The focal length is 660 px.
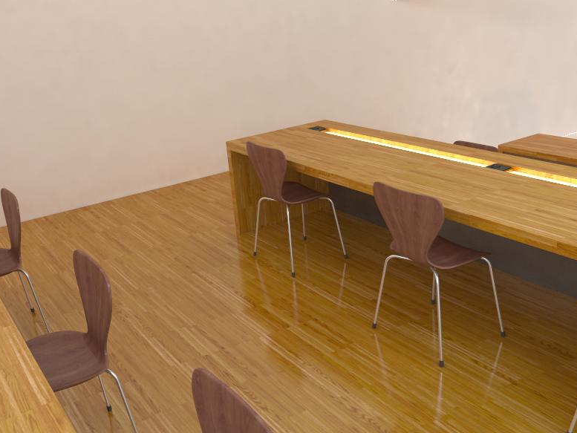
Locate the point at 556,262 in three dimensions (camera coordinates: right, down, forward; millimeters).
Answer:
(1251, 217, 3142)

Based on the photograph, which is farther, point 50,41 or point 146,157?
point 146,157

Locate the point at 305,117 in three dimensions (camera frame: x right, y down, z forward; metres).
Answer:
(0.15, -0.91, 6.10)

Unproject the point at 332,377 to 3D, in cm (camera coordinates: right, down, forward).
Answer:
(17, 64, 262)

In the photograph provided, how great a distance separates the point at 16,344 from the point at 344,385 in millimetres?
1277

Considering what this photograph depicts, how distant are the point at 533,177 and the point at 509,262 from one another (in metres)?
0.64

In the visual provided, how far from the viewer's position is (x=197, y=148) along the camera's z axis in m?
5.55

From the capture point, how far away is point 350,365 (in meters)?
2.70

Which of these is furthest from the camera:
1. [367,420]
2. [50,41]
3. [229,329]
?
[50,41]

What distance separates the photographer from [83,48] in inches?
191

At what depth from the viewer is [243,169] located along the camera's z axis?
4.15 metres

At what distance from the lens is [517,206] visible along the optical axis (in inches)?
101

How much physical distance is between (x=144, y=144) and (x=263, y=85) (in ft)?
3.92

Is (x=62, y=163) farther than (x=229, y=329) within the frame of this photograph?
Yes

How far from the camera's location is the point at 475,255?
2699mm

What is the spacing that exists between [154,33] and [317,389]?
11.5 feet

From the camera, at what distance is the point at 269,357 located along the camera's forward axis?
280 centimetres

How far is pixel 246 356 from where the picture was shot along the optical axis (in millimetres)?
2823

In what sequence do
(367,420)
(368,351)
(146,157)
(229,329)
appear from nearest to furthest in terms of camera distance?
1. (367,420)
2. (368,351)
3. (229,329)
4. (146,157)

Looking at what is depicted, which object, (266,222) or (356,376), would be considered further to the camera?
(266,222)

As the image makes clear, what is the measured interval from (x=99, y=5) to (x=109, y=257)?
6.54 ft

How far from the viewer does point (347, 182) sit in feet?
10.3

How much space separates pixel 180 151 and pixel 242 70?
34.4 inches
